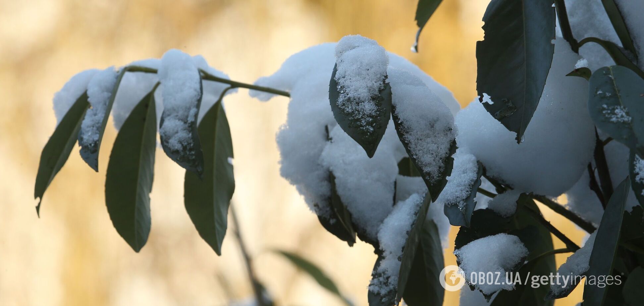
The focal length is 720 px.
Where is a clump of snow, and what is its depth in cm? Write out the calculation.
Pixel: (315, 138)
Edge pixels: (283, 64), (441, 234)
Span in pixels = sqrt((441 - 283)**2 + (234 - 64)**2) = 232 px
Real span ~ 16.1 cm
Depth = focal length * real span / span in pixels = 720 * 16.1 / 232 = 50.0 cm
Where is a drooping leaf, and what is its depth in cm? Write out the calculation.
Pixel: (133, 174)
Edge pixels: (128, 243), (155, 86)
Span in pixels = sqrt((155 - 128)**2 + (243 - 86)**2) = 159 px
Real span ~ 11.0 cm
Depth = focal length * real span / span in pixels = 720 * 11.0 / 159 = 49.8 cm
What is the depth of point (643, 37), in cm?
44.5
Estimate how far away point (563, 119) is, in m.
0.42
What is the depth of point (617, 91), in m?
0.34
